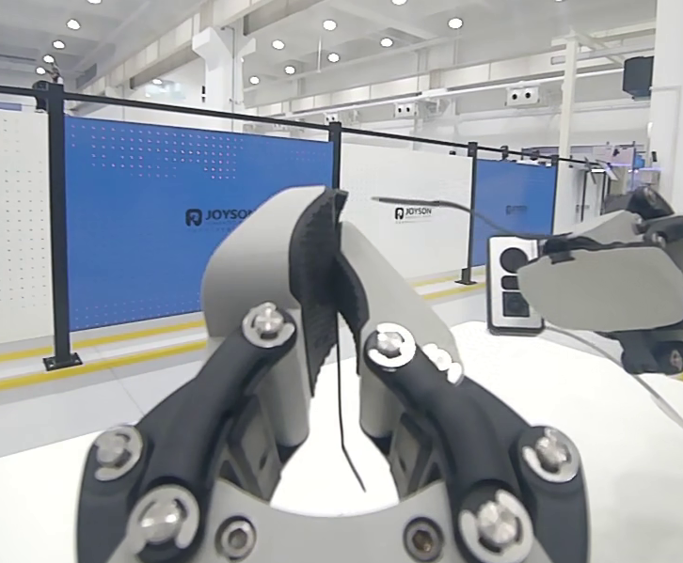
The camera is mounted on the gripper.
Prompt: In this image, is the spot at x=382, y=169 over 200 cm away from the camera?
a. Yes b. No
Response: a. Yes

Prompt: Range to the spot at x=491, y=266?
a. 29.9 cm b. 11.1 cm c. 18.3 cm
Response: a. 29.9 cm

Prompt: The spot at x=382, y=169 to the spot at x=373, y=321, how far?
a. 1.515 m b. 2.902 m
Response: b. 2.902 m

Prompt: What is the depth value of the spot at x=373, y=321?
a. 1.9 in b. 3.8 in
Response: b. 3.8 in

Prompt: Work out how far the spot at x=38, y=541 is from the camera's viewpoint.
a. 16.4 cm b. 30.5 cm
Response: b. 30.5 cm

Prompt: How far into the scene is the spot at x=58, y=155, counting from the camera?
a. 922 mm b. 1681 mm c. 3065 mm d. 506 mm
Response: b. 1681 mm

